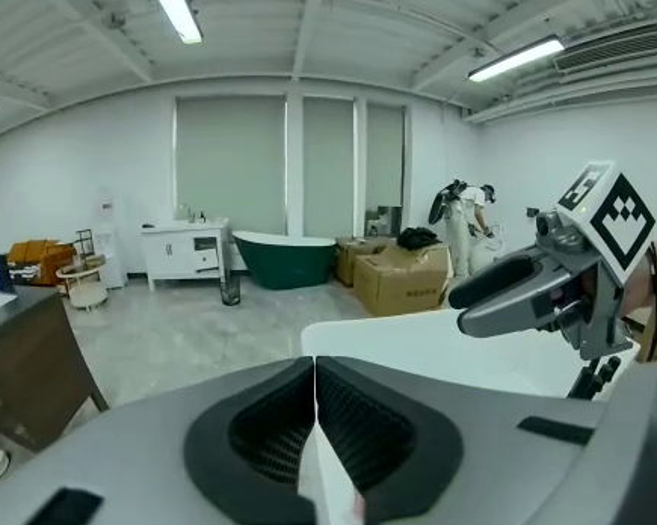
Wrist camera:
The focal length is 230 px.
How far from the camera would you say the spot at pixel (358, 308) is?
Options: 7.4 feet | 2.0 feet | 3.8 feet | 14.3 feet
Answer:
7.4 feet
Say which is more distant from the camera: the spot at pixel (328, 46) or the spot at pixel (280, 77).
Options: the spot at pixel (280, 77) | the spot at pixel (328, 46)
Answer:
the spot at pixel (280, 77)
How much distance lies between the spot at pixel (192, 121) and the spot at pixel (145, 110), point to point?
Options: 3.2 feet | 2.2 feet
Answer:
2.2 feet
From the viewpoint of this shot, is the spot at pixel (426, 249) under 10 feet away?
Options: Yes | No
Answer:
Yes
